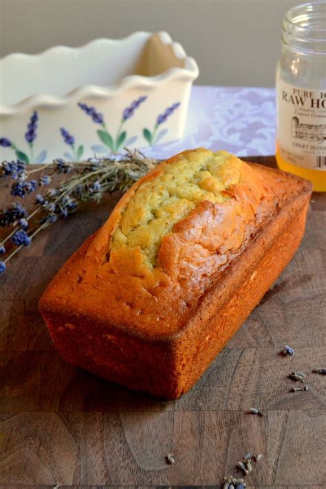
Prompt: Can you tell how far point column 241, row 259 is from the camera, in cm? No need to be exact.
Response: That's 61 centimeters.

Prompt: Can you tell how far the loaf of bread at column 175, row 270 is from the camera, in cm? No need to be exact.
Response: That's 58 centimeters.

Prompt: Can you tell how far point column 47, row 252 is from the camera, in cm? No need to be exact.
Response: That's 70 centimeters.

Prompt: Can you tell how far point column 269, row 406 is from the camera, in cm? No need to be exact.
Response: That's 58 centimeters.

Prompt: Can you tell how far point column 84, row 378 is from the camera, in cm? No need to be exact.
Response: That's 60 centimeters.

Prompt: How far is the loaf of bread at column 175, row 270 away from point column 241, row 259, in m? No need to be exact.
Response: Close to 0.05 meters.

